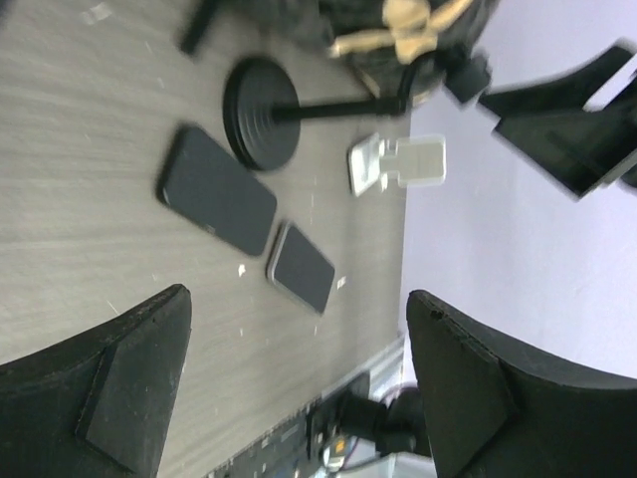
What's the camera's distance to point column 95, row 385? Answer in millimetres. 78 millimetres.
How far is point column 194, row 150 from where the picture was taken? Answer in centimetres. 34.7 centimetres.
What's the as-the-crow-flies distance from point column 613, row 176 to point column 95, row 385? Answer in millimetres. 357 millimetres.
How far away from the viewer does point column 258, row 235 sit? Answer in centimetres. 43.1 centimetres.
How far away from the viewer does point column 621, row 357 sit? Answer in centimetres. 74.9 centimetres.
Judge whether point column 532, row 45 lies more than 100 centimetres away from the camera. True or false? False.
